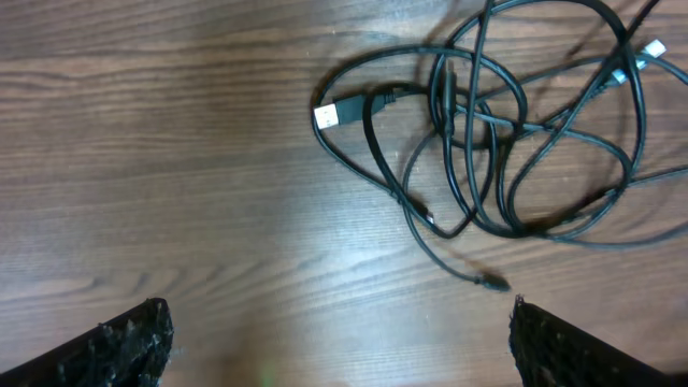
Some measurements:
What depth does the camera see pixel <564, 304> at? -> 0.318 m
Estimate how far from the lens pixel <292, 40> is. -> 0.205 m
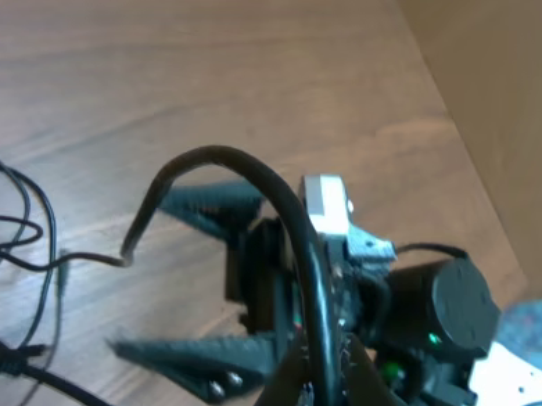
What depth does the camera see pixel <456, 107> at? -> 0.945 m
Estimate how far from the lens pixel <530, 306> is. -> 0.960 m
